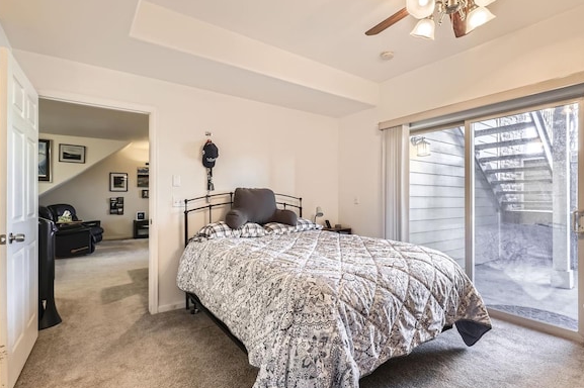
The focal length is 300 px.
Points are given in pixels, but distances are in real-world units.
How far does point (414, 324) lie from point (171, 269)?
98.8 inches

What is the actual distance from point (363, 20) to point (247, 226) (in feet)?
7.27

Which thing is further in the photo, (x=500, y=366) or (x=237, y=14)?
(x=237, y=14)

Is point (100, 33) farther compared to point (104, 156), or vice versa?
point (104, 156)

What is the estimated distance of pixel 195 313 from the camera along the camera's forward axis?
3079mm

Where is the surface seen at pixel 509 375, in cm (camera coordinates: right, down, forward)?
(143, 120, 194)

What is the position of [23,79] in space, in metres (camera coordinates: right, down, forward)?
(-1.91, -0.82, 2.17)

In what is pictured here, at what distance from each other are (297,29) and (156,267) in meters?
2.73

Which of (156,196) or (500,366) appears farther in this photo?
(156,196)

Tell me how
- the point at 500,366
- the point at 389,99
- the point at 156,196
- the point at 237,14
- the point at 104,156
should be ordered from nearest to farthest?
1. the point at 500,366
2. the point at 237,14
3. the point at 156,196
4. the point at 389,99
5. the point at 104,156

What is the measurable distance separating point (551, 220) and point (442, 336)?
1.46m

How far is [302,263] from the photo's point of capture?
1.90m

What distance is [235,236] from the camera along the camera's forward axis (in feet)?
9.84

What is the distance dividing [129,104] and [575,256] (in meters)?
4.32

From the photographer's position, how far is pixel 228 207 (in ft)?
11.9

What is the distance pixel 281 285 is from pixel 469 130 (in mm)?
2764

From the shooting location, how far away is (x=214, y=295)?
2.21m

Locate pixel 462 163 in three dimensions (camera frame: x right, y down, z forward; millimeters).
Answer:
(1986, -360, 3470)

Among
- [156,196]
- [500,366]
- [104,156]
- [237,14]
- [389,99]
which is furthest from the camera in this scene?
[104,156]

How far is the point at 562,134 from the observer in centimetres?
260

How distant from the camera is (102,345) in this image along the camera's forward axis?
7.96 ft

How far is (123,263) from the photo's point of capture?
17.6 ft

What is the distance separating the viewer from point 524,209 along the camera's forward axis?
287 cm
